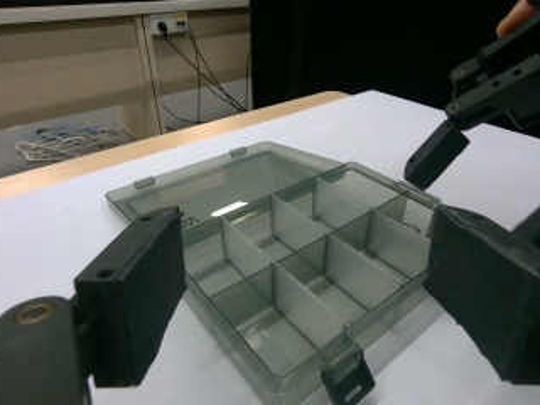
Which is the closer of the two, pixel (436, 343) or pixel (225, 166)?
Depth-wise, of pixel (436, 343) and pixel (225, 166), the nearer is pixel (436, 343).
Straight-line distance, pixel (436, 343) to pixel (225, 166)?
The estimated distance from pixel (225, 166) to pixel (436, 343) is 28.2 centimeters.
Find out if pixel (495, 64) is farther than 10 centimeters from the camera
yep
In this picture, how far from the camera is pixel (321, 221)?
Pixel (321, 221) is at a depth of 33.3 centimeters.
